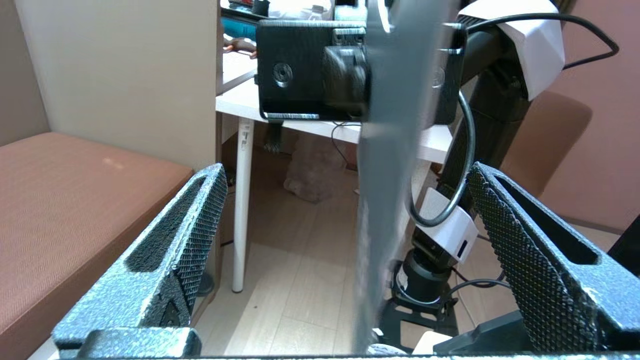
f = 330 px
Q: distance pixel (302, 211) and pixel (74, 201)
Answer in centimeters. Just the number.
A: 108
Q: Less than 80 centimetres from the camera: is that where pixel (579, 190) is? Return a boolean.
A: False
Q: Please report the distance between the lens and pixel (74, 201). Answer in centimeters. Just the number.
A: 69
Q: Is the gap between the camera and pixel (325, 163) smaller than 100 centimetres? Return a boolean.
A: False
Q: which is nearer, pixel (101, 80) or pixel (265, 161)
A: pixel (101, 80)
